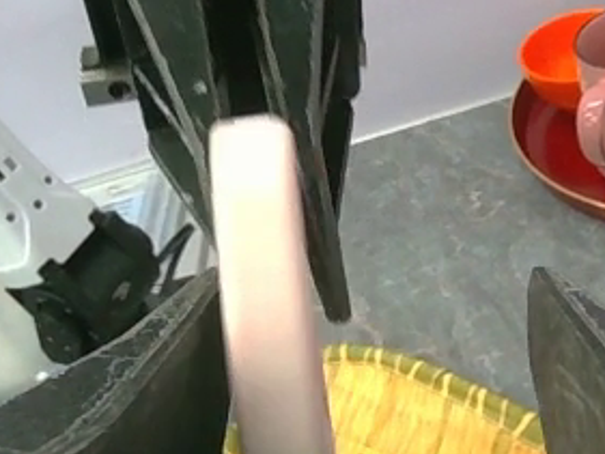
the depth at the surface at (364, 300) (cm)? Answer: 64.5
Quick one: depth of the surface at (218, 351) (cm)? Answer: 13.2
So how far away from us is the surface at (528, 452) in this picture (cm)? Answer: 46.9
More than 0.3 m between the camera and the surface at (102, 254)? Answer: Yep.
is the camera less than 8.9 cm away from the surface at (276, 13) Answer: Nope.
